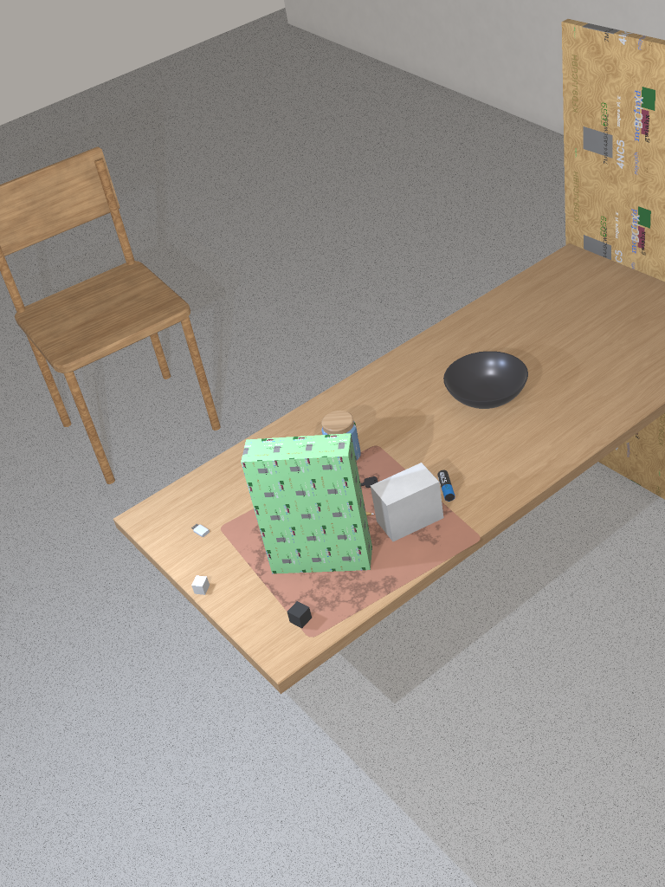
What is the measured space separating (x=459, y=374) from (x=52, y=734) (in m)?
1.332

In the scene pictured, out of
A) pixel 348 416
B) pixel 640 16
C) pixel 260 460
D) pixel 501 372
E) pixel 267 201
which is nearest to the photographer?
pixel 260 460

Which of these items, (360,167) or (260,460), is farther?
(360,167)

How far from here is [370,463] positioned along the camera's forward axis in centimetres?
217.3

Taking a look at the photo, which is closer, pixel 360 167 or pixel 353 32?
pixel 360 167

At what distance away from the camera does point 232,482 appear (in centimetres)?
219.7

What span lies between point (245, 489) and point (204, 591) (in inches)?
11.02

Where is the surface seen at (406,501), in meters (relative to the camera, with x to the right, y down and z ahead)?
(0.135, 0.105, 1.950)

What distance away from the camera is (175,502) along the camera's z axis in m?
2.175

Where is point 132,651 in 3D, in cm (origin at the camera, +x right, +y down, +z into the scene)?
(-52.1, 54.4, 279.3)

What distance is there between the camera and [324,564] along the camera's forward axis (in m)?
1.949

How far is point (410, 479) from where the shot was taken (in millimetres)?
1976

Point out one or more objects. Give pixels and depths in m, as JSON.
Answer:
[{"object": "bowl", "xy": [486, 378], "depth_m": 2.317}, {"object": "cube", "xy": [299, 614], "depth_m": 1.856}]

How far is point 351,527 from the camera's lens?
1.881m

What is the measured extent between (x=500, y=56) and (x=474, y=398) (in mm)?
3055

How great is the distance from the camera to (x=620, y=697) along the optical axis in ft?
8.060

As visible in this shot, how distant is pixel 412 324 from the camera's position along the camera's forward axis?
3.746 metres

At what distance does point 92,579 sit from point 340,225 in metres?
1.987
